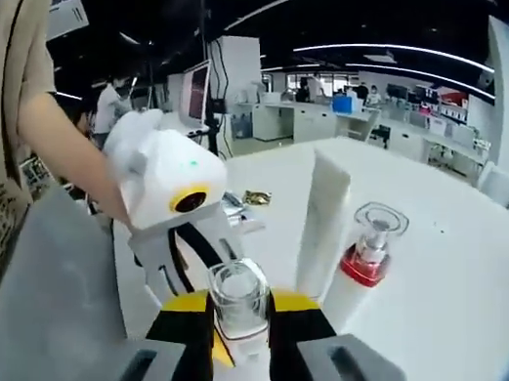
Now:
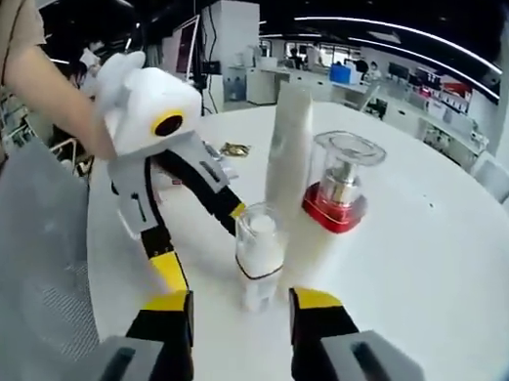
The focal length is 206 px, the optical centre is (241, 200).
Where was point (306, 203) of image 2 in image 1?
[342, 264]
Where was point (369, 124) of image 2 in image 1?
[378, 157]
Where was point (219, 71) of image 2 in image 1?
[224, 109]
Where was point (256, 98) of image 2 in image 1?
[262, 133]
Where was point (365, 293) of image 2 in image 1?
[388, 324]
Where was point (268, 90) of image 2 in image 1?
[273, 125]
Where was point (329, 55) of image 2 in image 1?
[329, 83]
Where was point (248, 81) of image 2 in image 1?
[254, 118]
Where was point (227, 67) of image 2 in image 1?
[232, 104]
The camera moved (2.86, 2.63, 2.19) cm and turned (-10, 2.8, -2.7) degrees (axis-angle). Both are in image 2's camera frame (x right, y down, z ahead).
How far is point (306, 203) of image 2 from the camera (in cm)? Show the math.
Match in image 1: (342, 264)
Lens distortion: too large to triangulate
Depth ≈ 12.9 cm
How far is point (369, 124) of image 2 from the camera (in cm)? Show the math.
Match in image 1: (378, 157)
Lens distortion: too large to triangulate
Depth ≈ 72.3 cm
